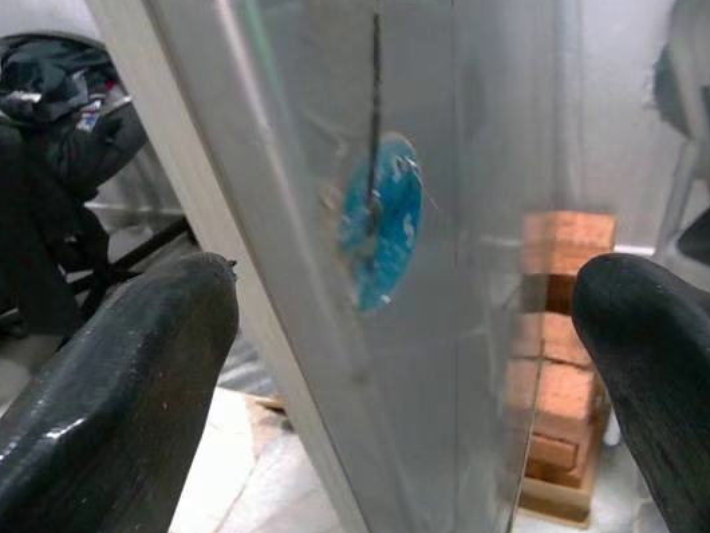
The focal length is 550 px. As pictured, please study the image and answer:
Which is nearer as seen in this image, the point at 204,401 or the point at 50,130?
the point at 204,401

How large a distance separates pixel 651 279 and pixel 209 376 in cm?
7.1

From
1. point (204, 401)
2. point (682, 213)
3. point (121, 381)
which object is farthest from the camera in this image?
point (682, 213)

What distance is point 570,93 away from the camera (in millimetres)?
926

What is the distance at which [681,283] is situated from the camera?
3.11 inches

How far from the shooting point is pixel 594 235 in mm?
949

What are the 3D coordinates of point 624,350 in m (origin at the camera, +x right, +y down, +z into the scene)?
(0.042, 0.013, 0.083)

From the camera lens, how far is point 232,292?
0.331 ft

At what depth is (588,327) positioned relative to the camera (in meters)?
0.095

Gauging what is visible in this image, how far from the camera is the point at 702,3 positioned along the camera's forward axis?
446 mm

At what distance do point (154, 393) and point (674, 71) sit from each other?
2.103 feet

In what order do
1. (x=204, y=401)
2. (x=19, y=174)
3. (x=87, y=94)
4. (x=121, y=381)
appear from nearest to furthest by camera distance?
1. (x=121, y=381)
2. (x=204, y=401)
3. (x=19, y=174)
4. (x=87, y=94)

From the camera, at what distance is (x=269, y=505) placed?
3.048 feet

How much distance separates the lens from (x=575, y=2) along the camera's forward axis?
84.7cm

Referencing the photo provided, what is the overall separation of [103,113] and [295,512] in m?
0.963

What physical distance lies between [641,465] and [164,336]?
71 millimetres

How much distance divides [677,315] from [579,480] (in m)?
0.837

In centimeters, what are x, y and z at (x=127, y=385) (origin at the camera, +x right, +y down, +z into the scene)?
(-2.6, 1.3, 6.3)

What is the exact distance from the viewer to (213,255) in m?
0.100

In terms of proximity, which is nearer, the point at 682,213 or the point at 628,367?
the point at 628,367

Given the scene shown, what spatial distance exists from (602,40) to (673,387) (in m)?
0.948

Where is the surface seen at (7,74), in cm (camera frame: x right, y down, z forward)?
(-71.6, -39.7, 113.9)

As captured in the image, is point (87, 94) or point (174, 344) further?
point (87, 94)
